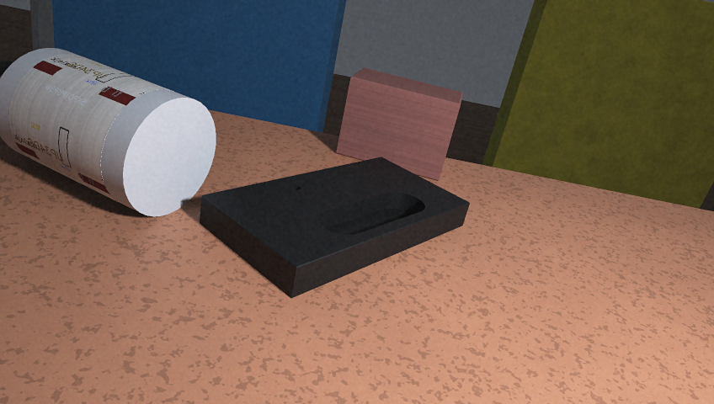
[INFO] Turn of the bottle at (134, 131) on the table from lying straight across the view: 28°
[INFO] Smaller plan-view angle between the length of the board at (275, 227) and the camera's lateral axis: 46°
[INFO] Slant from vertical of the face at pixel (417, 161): 0°
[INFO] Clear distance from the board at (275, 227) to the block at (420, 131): 2.6 cm
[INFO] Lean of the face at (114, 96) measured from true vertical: 61°
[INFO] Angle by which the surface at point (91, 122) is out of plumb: 30°
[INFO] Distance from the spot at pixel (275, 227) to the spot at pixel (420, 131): 17.5 cm
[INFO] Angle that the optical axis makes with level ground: 25°
